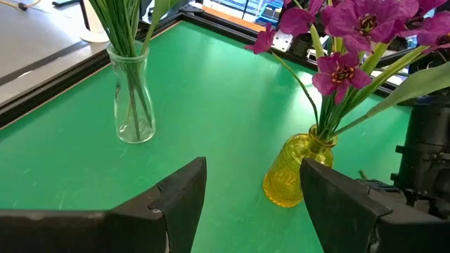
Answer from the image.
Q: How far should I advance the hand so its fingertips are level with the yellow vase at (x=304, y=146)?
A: 14.9 centimeters
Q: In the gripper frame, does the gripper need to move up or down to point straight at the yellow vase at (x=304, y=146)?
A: down
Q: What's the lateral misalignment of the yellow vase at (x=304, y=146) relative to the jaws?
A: right 8.0 centimeters
